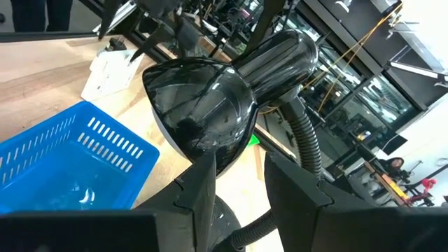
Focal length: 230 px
Input: How far do I shift left or right to line up with the blue basket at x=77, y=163, in inches?
Output: left: 7.3 inches
Input: What's the camera depth reading for the blue basket, in inches?
Output: 10.7 inches
Input: In the tool frame, what's the up-or-down component of the offset to the blue basket from the tool axis, in inches?
Output: down: 3.3 inches
